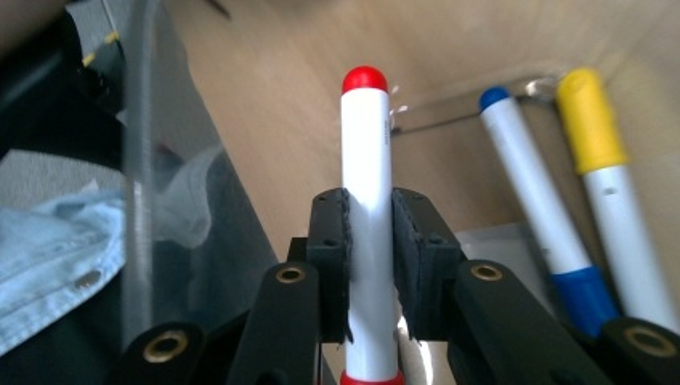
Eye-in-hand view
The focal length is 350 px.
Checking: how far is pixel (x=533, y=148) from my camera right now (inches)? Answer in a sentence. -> The depth of pixel (x=533, y=148) is 6.2 inches.
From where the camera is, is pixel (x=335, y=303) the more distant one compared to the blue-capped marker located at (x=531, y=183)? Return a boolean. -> False
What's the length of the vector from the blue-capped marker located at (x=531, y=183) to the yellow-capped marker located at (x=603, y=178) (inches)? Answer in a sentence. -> The distance from the blue-capped marker located at (x=531, y=183) to the yellow-capped marker located at (x=603, y=178) is 1.1 inches.
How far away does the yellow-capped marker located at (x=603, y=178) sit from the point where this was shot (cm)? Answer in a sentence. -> The range from the camera to the yellow-capped marker located at (x=603, y=178) is 14.5 centimeters.
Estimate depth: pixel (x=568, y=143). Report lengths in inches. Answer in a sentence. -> The depth of pixel (x=568, y=143) is 6.6 inches.
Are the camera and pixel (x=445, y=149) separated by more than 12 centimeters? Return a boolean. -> True
